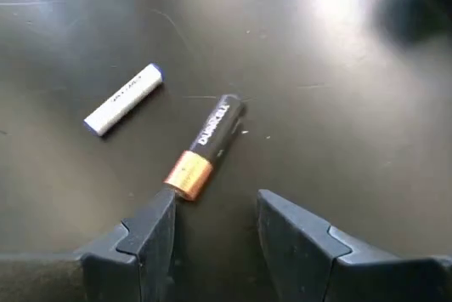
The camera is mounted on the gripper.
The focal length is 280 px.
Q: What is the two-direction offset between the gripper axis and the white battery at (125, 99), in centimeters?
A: Left: 4.0 centimeters / up: 3.7 centimeters
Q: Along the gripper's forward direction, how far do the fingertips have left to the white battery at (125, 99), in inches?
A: 1.2 inches
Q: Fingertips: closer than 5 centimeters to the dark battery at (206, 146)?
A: Yes
